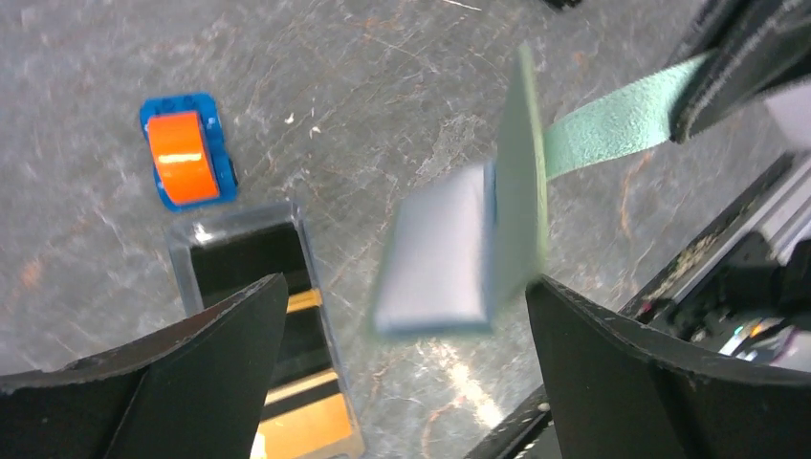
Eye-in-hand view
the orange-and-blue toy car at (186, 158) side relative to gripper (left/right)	left
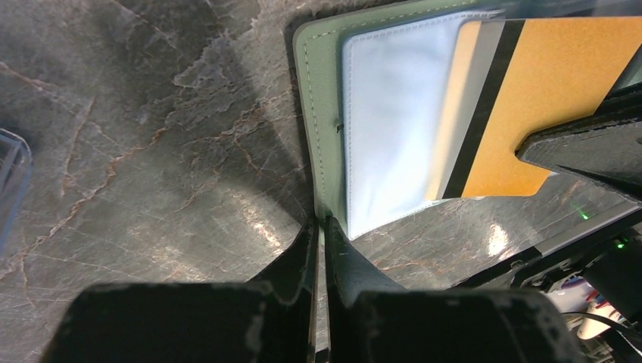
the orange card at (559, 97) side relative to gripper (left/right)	right
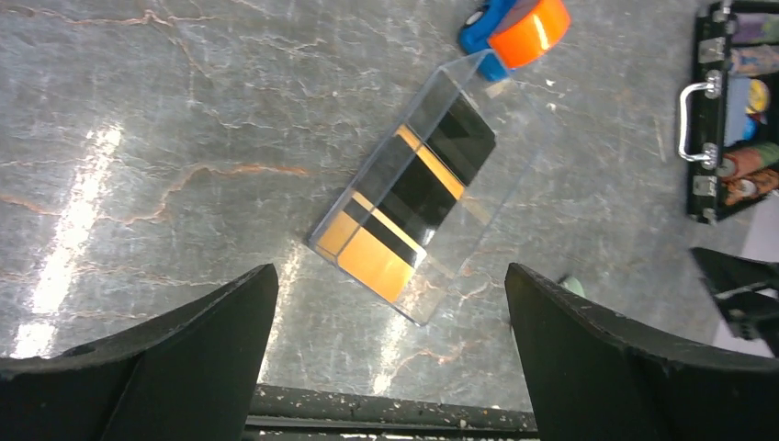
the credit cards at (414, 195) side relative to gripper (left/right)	right
